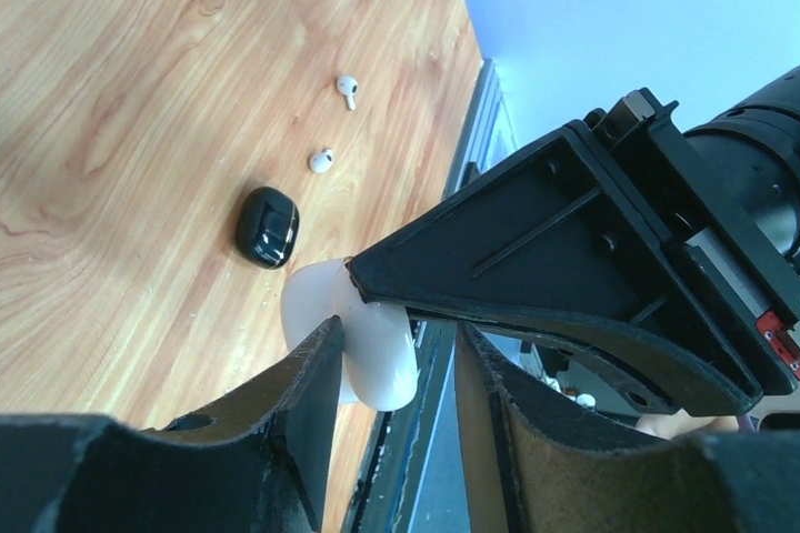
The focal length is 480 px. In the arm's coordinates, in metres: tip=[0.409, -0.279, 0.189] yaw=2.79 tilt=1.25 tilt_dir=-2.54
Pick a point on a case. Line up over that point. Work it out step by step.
Case: at (366, 361)
Spot straight below the gripper: (290, 318)
Offset right in the picture ≈ -0.003 m
Offset up in the picture ≈ -0.012 m
Picture right, in the arm's axes = (cos(yaw), sin(yaw)) = (cos(2.79), sin(2.79)) = (-0.939, 0.344)
Picture up, in the arm's axes = (-sin(yaw), cos(yaw)) = (-0.344, -0.939)
Move = offset right × picture right + offset up × picture up = -0.003 × (-0.939, 0.344) + (-0.012) × (-0.344, -0.939) = (0.007, 0.010) m
Target = tip + move = (0.409, -0.279) + (0.007, 0.010) = (0.416, -0.269) m
Distance to move = √(0.007² + 0.010²) = 0.012 m
Lined up before the move (within 0.02 m)? 0.012 < 0.02, so yes
